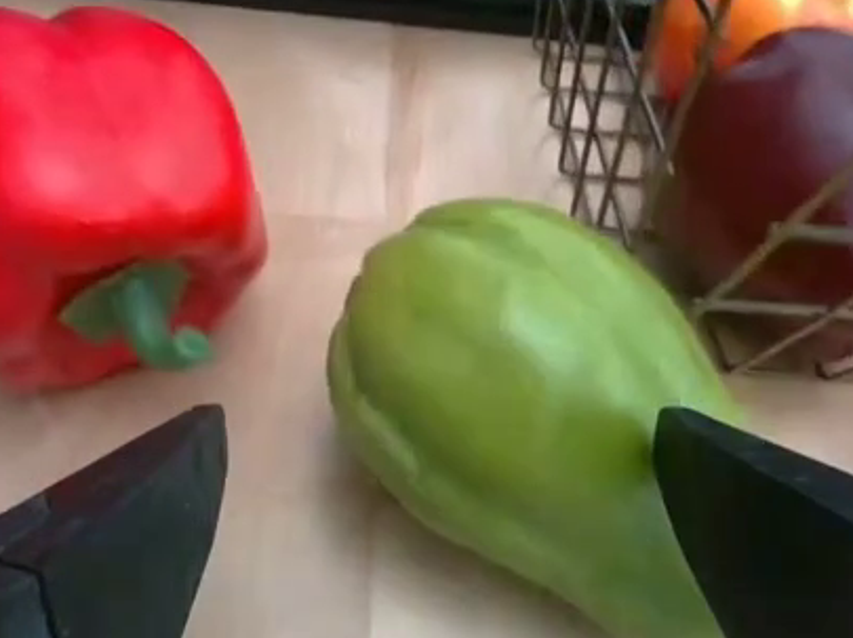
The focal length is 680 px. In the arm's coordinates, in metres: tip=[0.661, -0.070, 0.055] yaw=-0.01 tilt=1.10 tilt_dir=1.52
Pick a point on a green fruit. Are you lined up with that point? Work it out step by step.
Green fruit: at (525, 403)
Where the gripper would land if lowered straight down: (432, 487)
Gap right in the image ~ 0.014 m
Gap up in the image ~ 0.006 m
Image right, in the arm's axes = (cos(yaw), sin(yaw)) = (cos(-0.01), sin(-0.01)) = (1.000, -0.010)
Image up, in the arm's axes = (-sin(yaw), cos(yaw)) = (0.010, 1.000)
Move = gap right * image right + gap up * image up = 0.014 * (1.000, -0.010) + 0.006 * (0.010, 1.000) = (0.014, 0.006) m
Goal = tip + move = (0.661, -0.070) + (0.014, 0.006) = (0.675, -0.064) m
Length of the move = sqrt(0.014**2 + 0.006**2) = 0.015 m
Lined up (within 0.02 m)? 0.015 < 0.02, so yes
